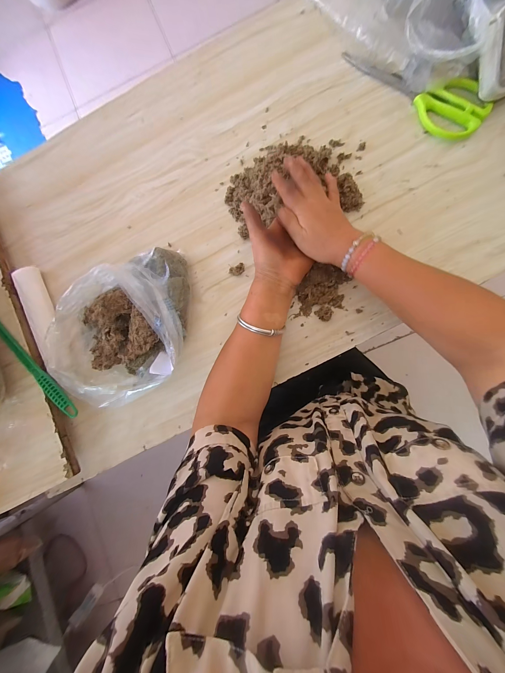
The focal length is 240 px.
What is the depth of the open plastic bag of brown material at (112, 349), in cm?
36.4
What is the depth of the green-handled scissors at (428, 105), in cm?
38.2
